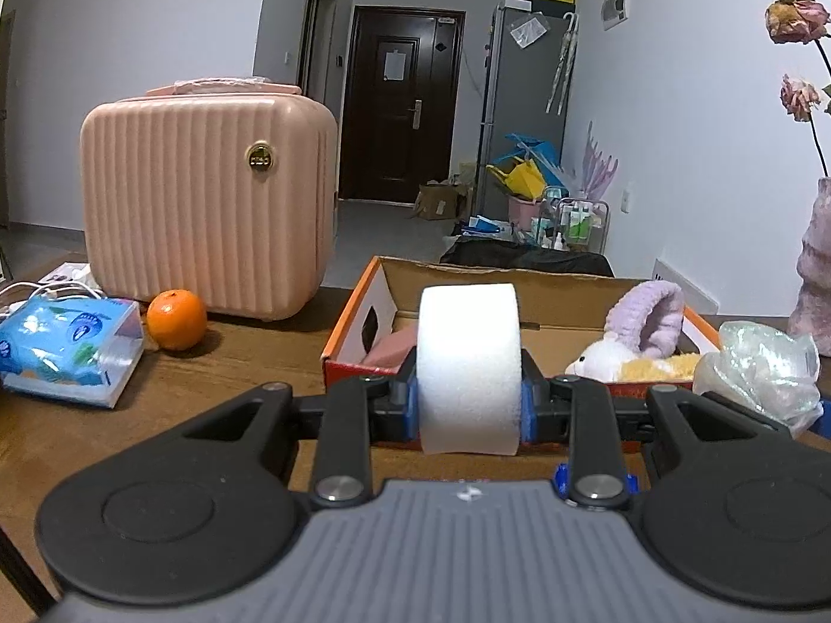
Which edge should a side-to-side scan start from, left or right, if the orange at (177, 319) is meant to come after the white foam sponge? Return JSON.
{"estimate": "right"}
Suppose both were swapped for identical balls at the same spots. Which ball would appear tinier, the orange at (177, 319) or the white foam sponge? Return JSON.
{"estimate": "the orange"}
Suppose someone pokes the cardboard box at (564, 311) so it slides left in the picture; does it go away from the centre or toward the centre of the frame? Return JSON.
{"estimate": "toward the centre"}
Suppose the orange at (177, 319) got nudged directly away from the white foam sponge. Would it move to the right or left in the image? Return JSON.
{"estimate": "left"}
